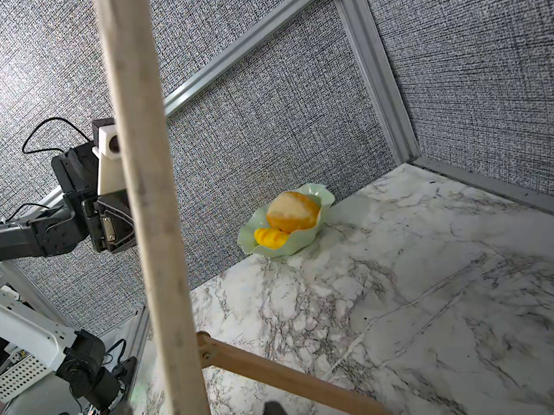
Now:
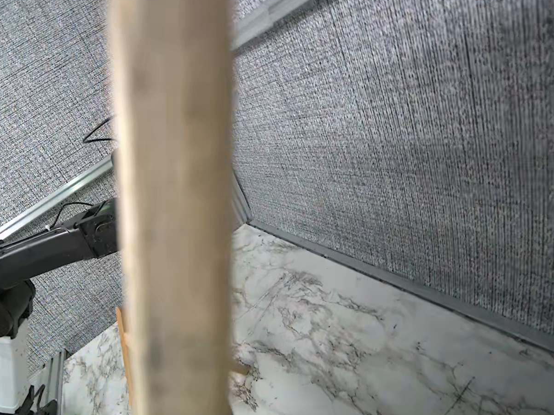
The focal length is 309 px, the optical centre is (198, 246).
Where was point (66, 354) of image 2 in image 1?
hidden
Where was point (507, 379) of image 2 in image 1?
out of view
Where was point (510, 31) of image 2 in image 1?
out of view
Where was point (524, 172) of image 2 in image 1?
out of view
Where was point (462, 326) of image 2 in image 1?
out of view
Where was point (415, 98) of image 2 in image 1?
out of view
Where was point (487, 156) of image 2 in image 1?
out of view
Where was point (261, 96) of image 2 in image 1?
out of view
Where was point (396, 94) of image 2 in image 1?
out of view
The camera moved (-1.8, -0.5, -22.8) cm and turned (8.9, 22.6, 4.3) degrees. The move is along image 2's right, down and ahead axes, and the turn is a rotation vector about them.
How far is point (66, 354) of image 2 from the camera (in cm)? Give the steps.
Match in image 1: hidden, so can't triangulate
Depth by eye ≈ 100.2 cm
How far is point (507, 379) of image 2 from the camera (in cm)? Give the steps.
Match in image 1: out of view, so can't triangulate
Depth by eye ≈ 38.2 cm
